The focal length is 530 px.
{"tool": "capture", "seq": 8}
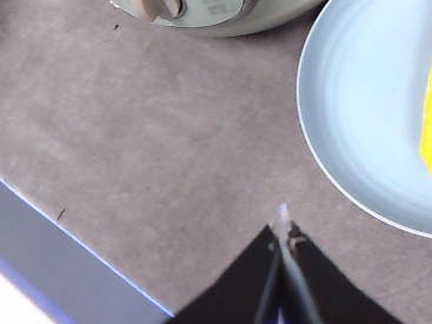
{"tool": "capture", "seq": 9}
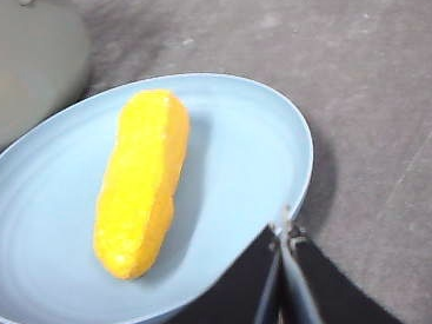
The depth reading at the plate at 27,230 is 32cm.
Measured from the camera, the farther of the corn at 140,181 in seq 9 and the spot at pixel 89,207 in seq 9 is the spot at pixel 89,207 in seq 9.
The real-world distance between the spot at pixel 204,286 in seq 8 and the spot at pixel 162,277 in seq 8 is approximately 3cm.
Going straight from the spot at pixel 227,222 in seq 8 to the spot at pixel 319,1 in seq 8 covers 16cm.
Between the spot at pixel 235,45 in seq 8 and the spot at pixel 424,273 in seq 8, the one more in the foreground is the spot at pixel 424,273 in seq 8.
